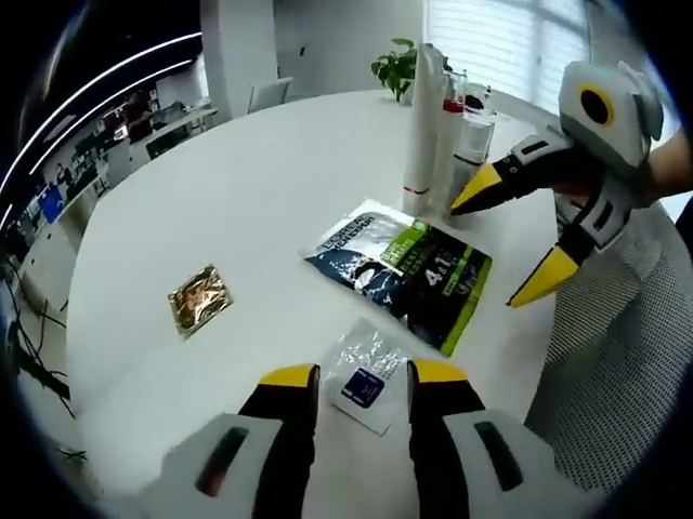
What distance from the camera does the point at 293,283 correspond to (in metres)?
0.197

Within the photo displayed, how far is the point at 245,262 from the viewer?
0.708 feet

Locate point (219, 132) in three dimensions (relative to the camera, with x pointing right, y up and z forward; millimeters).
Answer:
(-489, 467, 645)

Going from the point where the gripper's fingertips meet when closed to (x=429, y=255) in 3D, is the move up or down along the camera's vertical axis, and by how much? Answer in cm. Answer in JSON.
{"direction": "up", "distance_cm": 5.4}

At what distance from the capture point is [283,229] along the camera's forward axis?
247 mm

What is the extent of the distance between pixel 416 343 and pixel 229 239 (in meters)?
0.225

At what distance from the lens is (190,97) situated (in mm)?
3202

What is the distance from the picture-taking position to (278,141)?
0.471 m

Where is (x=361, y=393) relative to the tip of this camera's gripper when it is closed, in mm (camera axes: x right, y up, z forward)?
(9, -39, 10)

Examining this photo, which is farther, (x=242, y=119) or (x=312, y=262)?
(x=242, y=119)

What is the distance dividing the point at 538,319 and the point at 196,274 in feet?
1.155

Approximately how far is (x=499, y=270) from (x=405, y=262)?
0.342ft

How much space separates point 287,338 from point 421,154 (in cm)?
20.6

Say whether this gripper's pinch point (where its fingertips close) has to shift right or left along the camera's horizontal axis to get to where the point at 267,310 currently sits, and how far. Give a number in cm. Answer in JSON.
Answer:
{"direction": "left", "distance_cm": 6.7}

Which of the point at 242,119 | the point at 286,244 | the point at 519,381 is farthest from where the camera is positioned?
the point at 242,119

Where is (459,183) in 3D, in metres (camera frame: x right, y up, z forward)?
(0.109, 0.077, 0.205)

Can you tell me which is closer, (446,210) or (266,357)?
(266,357)

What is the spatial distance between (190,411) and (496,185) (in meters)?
0.294

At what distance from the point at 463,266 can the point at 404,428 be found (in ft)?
0.500

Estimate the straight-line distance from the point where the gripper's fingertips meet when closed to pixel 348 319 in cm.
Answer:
4.9

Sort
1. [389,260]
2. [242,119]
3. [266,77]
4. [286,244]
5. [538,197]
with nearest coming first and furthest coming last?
[389,260], [286,244], [538,197], [242,119], [266,77]

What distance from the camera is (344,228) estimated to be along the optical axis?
9.49 inches

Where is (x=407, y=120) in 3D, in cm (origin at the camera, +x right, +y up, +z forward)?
(17.0, 42.3, 59.2)

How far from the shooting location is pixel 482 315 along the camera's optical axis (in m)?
0.170

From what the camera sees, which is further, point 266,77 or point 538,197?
point 266,77

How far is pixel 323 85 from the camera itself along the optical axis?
2441mm

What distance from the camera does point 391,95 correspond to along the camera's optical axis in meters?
1.042
